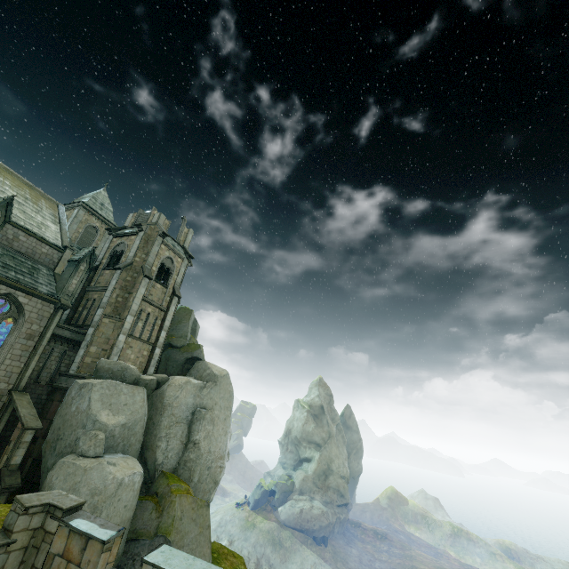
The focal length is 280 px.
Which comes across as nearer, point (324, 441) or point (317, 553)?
point (317, 553)

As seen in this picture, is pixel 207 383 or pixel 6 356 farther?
pixel 207 383

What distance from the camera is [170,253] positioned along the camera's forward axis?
29.3 meters

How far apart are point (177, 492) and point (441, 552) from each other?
2722 inches

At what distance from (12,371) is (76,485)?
30.1 feet

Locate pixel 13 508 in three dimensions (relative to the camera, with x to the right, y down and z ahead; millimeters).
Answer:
(-7999, 6607, 8406)

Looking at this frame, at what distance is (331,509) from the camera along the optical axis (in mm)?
52375

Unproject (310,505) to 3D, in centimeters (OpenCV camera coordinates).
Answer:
(472, 3980, 5125)

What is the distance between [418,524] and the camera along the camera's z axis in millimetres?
66500

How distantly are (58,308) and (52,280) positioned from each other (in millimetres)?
2963

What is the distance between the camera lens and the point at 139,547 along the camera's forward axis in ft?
54.2

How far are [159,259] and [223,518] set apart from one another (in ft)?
163

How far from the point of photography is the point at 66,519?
852 cm

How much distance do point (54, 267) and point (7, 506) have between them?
56.1 feet

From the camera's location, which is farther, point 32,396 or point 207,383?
point 207,383

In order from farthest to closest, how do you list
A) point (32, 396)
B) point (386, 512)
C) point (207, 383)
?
point (386, 512) > point (207, 383) > point (32, 396)

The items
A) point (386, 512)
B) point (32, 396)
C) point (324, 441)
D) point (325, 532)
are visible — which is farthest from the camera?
point (386, 512)

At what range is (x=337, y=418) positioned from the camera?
227 feet

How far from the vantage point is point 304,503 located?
51844 millimetres

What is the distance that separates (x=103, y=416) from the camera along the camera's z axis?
18.3 meters

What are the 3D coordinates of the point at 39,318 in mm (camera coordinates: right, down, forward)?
(-17407, 2433, 20219)

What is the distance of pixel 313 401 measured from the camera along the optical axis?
6919cm

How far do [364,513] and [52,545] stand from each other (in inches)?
3198
